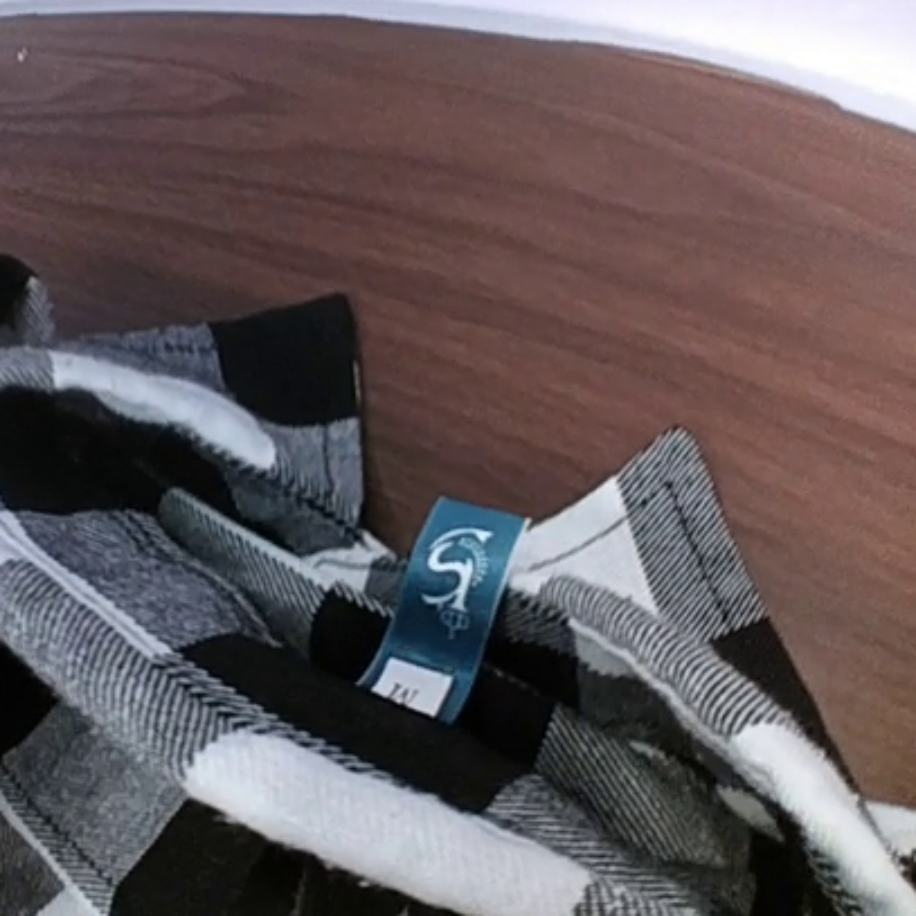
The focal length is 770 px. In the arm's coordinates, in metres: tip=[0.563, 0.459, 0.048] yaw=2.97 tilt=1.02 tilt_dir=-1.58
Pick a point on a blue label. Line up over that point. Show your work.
Blue label: at (448, 599)
Spot straight below the gripper: (367, 818)
Gap right in the image ≈ 0.011 m
Gap up in the image ≈ 0.034 m
Image right, in the arm's axes = (cos(yaw), sin(yaw)) = (cos(2.97), sin(2.97)) = (-0.985, 0.171)
Image up, in the arm's axes = (-sin(yaw), cos(yaw)) = (-0.171, -0.985)
Move = gap right × image right + gap up × image up = 0.011 × (-0.985, 0.171) + 0.034 × (-0.171, -0.985) = (-0.017, -0.032) m
New position = tip + move = (0.563, 0.459) + (-0.017, -0.032) = (0.546, 0.427) m
Distance to move = √((-0.017)² + (-0.032)²) = 0.036 m
Lined up already (within 0.02 m)? 0.036 ≥ 0.02, so no
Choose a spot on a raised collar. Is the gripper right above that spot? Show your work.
Raised collar: at (300, 732)
Spot straight below the gripper: (367, 818)
Gap right in the image ≈ -0.003 m
Gap up in the image ≈ 0.010 m
Image right, in the arm's axes = (cos(yaw), sin(yaw)) = (cos(2.97), sin(2.97)) = (-0.985, 0.171)
Image up, in the arm's axes = (-sin(yaw), cos(yaw)) = (-0.171, -0.985)
Move = gap right × image right + gap up × image up = -0.003 × (-0.985, 0.171) + 0.010 × (-0.171, -0.985) = (0.001, -0.010) m
New position = tip + move = (0.563, 0.459) + (0.001, -0.010) = (0.564, 0.449) m
Distance to move = √(0.001² + (-0.010)²) = 0.010 m
Lined up (within 0.02 m)? 0.010 < 0.02, so yes
